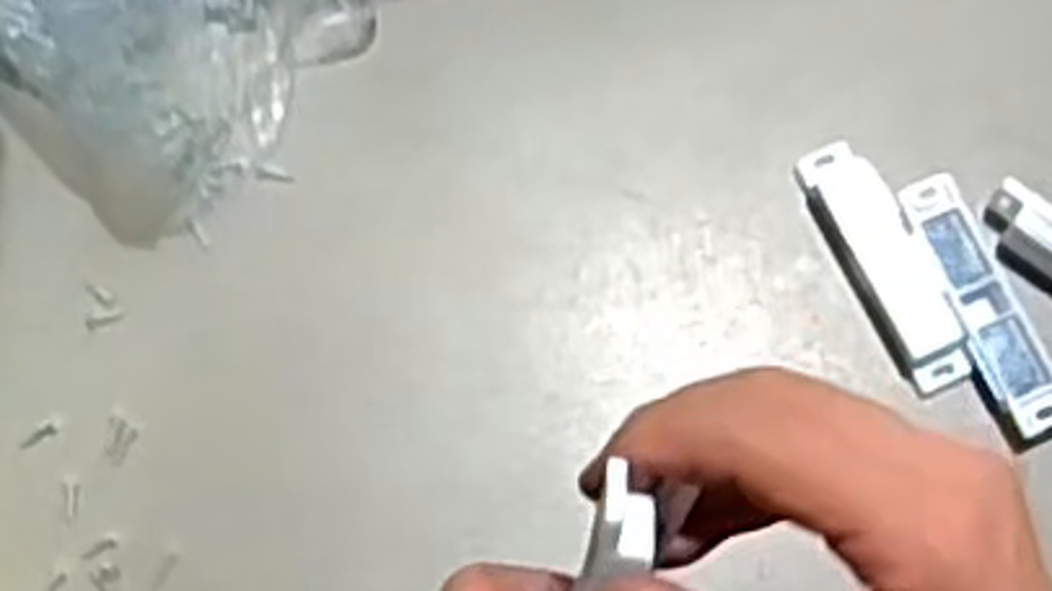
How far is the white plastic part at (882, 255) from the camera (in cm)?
55.8
